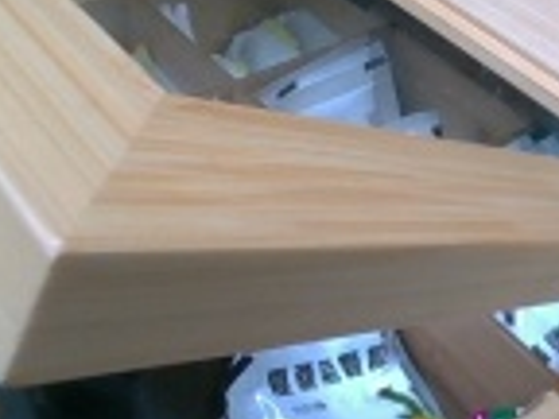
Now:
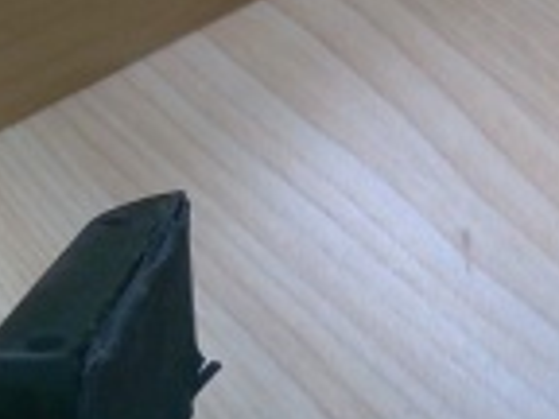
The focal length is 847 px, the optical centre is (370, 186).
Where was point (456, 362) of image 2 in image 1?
out of view
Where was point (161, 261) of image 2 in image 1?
on the gripper
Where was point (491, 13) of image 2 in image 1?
out of view
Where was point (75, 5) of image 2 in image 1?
out of view
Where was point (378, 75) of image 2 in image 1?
out of view
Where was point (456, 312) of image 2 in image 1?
out of view
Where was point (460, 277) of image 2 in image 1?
out of view
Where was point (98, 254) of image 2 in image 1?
on the gripper
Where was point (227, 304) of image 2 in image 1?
out of view
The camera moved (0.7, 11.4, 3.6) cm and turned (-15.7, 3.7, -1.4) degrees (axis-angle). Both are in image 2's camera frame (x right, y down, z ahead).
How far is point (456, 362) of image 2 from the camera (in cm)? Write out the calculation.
Match in image 1: out of view, so can't triangulate
Depth ≈ 16.4 cm
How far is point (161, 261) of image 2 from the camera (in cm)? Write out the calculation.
Match in image 1: it moves with the camera, so can't triangulate
Depth ≈ 8.4 cm
